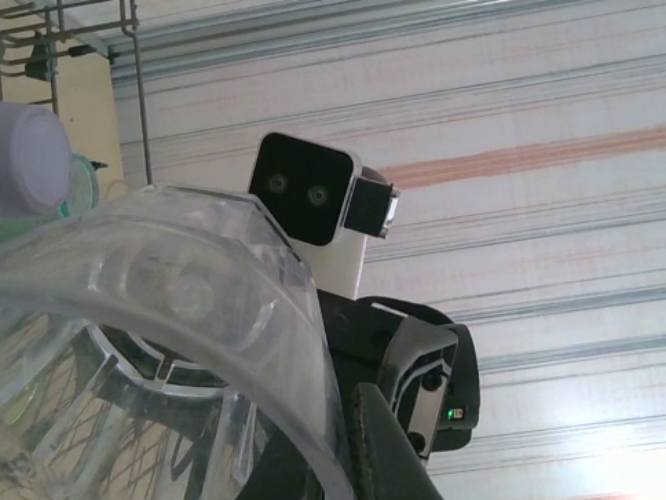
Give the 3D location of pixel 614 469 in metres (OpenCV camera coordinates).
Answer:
(0.422, 0.327, 0.819)

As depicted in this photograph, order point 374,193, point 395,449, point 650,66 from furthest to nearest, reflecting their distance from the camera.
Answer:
1. point 650,66
2. point 374,193
3. point 395,449

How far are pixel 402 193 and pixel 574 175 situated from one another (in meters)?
0.257

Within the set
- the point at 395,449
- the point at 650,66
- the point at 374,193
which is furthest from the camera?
the point at 650,66

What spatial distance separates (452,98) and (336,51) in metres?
0.190

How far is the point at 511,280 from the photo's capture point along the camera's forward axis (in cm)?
81.2

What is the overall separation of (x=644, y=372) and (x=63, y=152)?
0.833m

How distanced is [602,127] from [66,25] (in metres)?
0.768

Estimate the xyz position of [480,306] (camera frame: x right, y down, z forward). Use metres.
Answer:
(0.223, 0.084, 0.817)

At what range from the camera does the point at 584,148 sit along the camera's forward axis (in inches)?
31.23

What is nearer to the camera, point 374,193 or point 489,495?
point 374,193

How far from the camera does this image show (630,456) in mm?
817

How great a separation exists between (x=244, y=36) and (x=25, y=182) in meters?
0.599

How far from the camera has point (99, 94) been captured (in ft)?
2.369

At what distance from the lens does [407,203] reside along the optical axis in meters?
0.815

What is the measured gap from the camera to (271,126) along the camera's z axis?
2.697 feet

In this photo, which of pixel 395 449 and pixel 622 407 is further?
pixel 622 407

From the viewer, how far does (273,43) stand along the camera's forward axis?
2.642ft

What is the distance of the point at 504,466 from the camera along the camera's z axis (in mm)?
829

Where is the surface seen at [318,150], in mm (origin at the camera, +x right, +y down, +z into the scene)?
(-6, -40, 216)

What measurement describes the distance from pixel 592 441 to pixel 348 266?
29.50 inches

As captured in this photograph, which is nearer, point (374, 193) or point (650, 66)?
point (374, 193)

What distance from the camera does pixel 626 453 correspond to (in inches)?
32.15
